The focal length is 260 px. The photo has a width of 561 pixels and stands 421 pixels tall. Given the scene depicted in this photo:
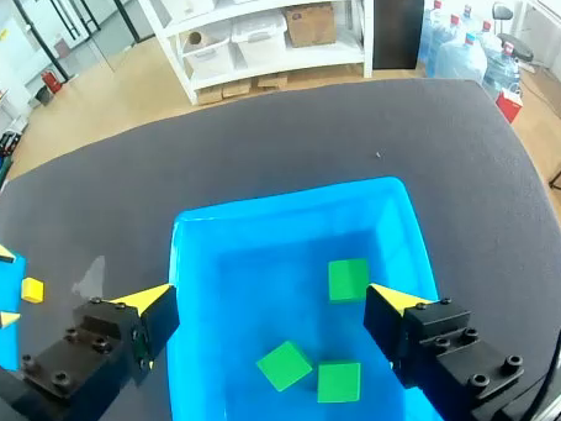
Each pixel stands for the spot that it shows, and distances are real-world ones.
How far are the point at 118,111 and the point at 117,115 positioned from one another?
55 millimetres

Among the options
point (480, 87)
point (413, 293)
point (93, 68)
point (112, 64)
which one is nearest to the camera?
point (413, 293)

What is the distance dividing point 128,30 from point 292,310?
12.062 ft

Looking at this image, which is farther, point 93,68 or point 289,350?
point 93,68

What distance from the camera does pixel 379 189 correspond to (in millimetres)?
170

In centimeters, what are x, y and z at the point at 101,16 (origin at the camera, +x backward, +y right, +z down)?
(-200.2, -228.6, -241.3)

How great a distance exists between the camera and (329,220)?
0.199 m

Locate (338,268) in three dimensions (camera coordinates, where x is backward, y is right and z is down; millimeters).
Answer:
(-183, 42, 42)

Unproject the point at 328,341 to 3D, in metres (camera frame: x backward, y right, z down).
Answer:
(-0.187, 0.038, 0.105)

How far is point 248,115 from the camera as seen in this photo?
0.327m

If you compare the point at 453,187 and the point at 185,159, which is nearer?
the point at 453,187

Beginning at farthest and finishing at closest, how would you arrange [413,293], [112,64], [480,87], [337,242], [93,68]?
[93,68]
[112,64]
[480,87]
[337,242]
[413,293]

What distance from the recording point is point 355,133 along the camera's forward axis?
280 millimetres

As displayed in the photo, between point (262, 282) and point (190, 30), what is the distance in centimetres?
136.7

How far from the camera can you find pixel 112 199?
0.311m

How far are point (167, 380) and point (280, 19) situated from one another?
155.5cm

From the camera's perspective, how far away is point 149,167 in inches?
12.68

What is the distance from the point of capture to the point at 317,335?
0.628 feet

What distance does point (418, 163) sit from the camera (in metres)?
0.248

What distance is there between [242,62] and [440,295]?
5.018 feet

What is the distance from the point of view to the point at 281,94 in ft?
1.092

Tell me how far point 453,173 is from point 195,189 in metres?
0.288

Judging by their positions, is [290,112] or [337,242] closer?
[337,242]
